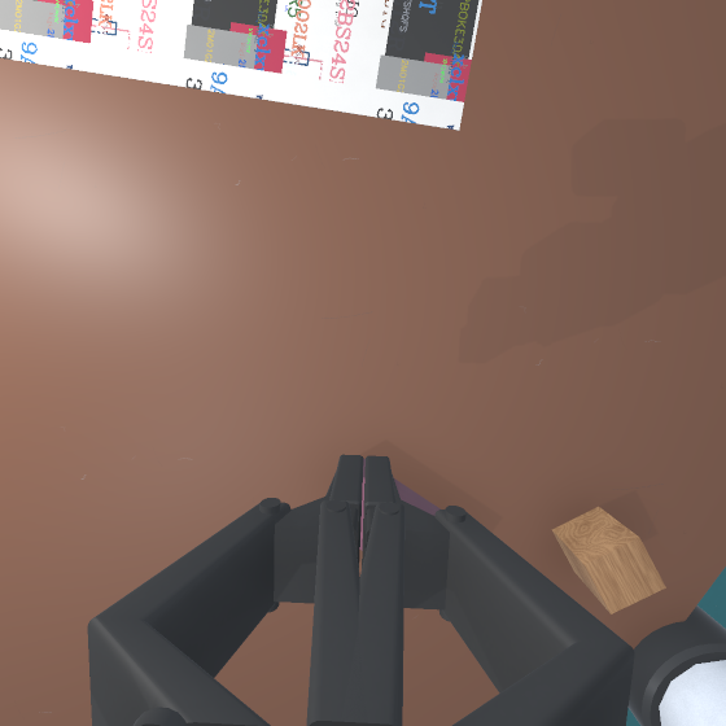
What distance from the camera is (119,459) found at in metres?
0.231

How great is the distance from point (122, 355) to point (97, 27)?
0.202 m

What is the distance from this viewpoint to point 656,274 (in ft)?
0.699

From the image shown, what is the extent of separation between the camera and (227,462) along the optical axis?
0.230m

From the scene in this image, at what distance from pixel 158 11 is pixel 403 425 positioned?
299 millimetres

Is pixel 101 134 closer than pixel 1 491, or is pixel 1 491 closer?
pixel 101 134

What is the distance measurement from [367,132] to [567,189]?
129 millimetres

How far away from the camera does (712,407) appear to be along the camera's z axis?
0.220m

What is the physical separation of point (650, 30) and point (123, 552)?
477mm

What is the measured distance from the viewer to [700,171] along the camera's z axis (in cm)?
20.7

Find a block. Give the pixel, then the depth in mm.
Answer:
[608, 559], 194 mm

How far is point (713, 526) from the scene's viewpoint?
22.7 cm

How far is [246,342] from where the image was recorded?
22.2cm

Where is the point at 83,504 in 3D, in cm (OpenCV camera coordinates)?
(-19.5, 9.9, 23.4)

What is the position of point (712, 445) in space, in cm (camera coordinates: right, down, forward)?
(23.0, 5.4, 22.2)

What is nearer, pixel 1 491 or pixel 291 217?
pixel 291 217

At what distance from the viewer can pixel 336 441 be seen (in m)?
0.227
